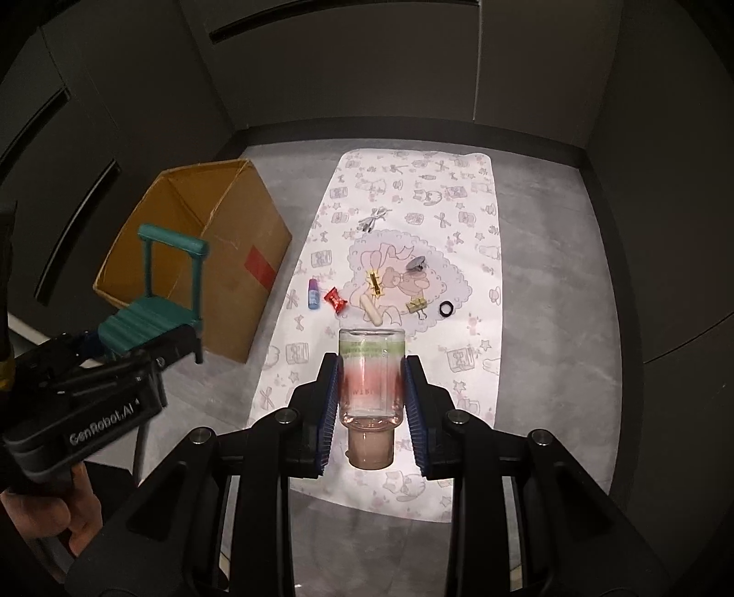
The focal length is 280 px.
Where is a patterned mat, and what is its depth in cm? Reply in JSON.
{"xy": [413, 221], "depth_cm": 56.1}
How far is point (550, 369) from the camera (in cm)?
38.8
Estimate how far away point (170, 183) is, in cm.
47.7
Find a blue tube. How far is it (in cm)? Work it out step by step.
Location: (313, 294)
Opposite edges: (314, 278), (314, 309)
Span in pixels = 309 - 278 = 31 px
Physical span ~ 5.8 cm
Depth = focal length * physical span / span in pixels = 280 * 5.8 / 31 = 52.4 cm
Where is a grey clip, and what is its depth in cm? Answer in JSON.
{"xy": [416, 263], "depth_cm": 50.7}
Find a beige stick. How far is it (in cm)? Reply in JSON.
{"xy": [370, 309], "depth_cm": 47.5}
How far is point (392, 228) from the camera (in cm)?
56.0
